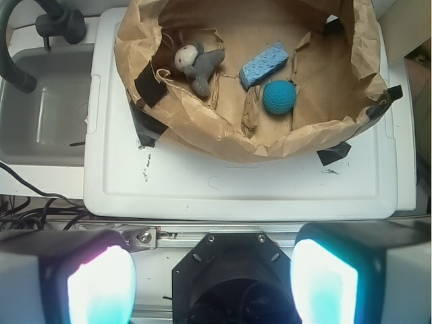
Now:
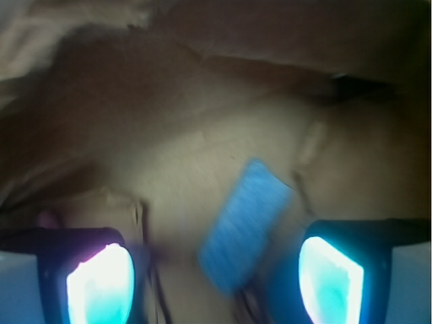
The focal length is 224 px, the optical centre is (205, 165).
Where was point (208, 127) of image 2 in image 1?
[264, 27]
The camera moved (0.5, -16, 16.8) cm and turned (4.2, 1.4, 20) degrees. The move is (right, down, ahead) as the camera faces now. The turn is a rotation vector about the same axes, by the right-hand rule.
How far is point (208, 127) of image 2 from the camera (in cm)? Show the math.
In image 1: (264, 27)
Lens distortion: too large to triangulate
Depth ≈ 14.7 cm
